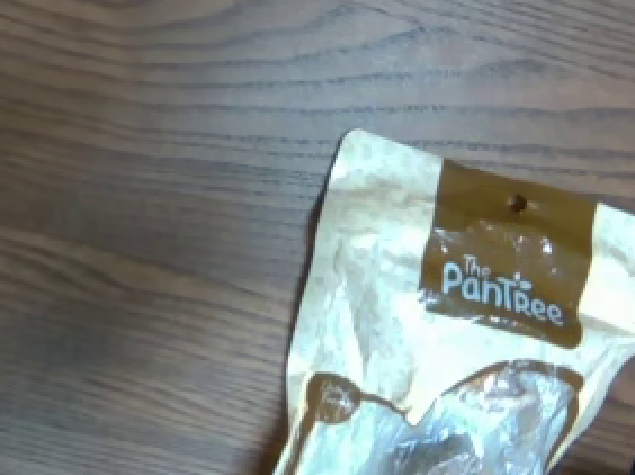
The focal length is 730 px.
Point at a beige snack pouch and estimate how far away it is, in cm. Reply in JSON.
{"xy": [489, 289], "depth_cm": 29.0}
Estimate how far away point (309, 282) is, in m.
0.300
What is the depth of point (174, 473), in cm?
31.6
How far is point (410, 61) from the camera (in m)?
0.300
